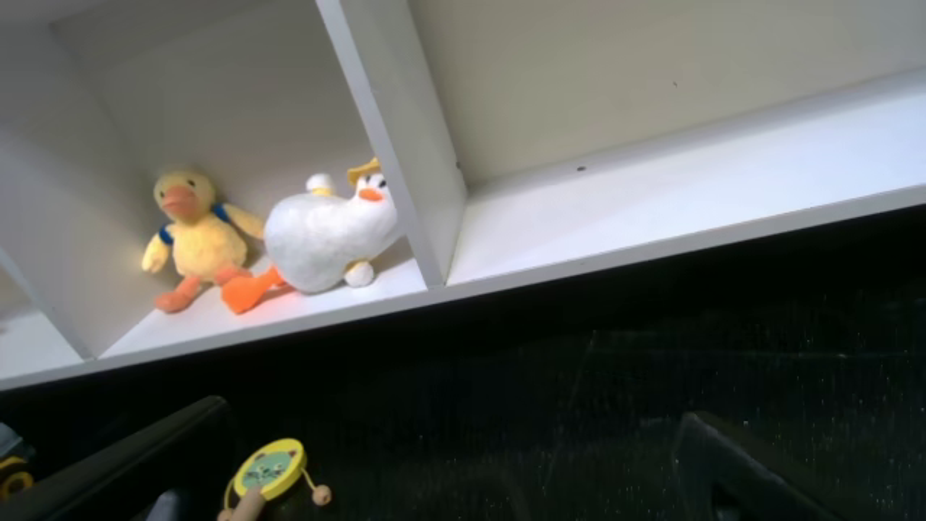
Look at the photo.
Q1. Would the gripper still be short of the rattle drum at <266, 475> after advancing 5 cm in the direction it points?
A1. Yes.

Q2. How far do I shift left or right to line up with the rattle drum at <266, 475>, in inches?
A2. 5.6 in left.

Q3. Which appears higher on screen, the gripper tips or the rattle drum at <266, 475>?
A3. The gripper tips.

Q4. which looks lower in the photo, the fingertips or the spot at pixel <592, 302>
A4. The fingertips.

